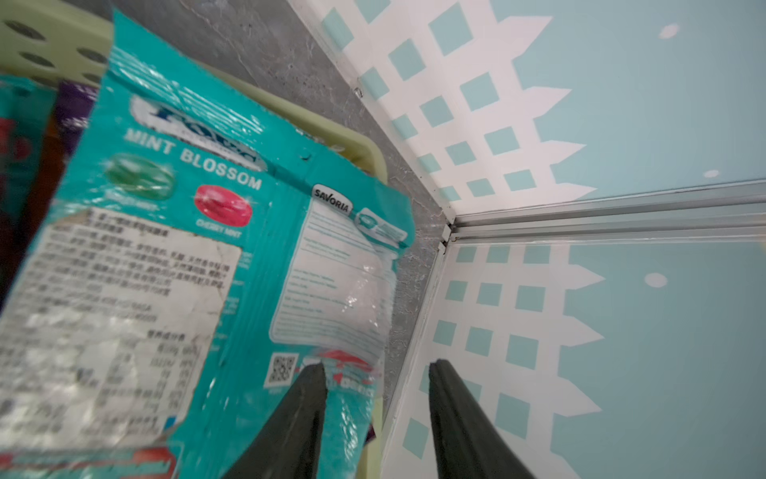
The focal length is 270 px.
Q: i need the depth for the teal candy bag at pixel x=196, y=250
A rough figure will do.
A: 9 cm
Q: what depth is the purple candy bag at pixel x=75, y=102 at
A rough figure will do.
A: 10 cm
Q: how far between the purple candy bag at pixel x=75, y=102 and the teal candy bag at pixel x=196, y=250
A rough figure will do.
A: 8 cm
